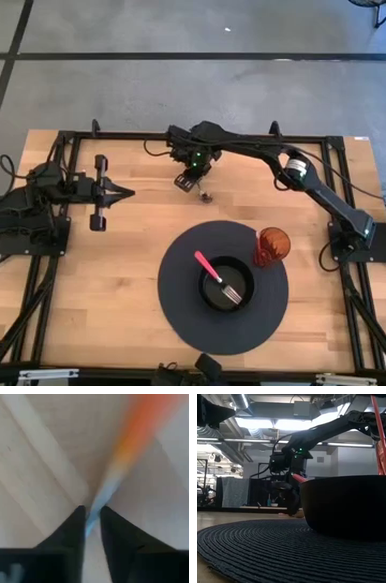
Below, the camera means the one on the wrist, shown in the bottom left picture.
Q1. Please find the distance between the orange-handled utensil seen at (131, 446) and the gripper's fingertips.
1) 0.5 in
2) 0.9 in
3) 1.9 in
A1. 3)

